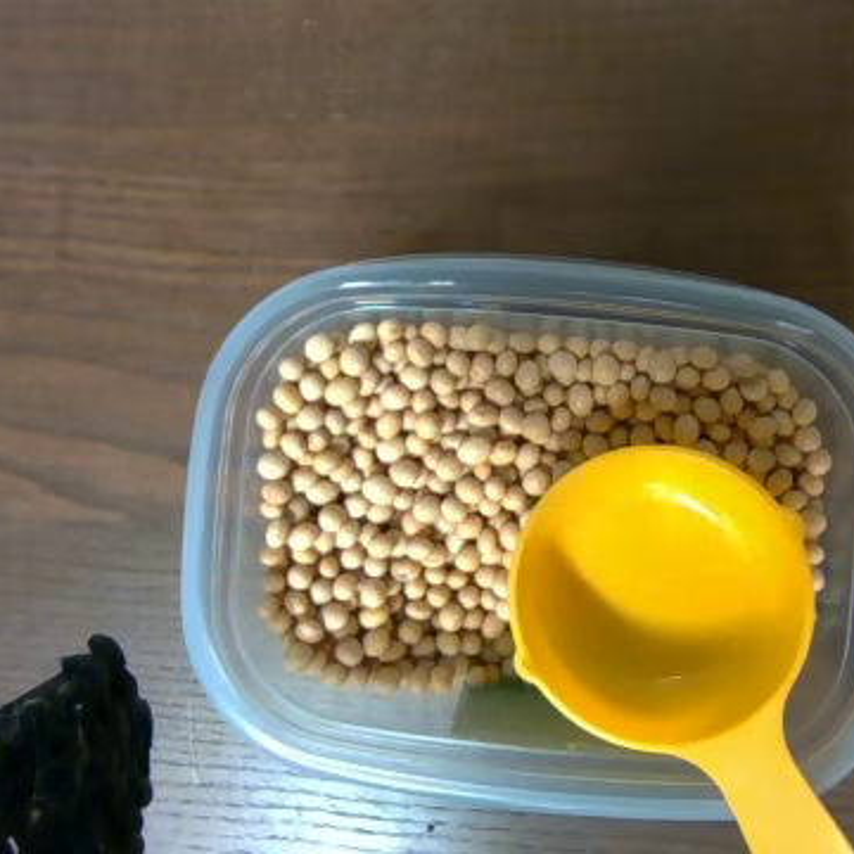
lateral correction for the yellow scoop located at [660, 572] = right
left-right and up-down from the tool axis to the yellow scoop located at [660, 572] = right: 3.6 cm, then down: 3.3 cm
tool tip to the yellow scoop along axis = 7.5 cm
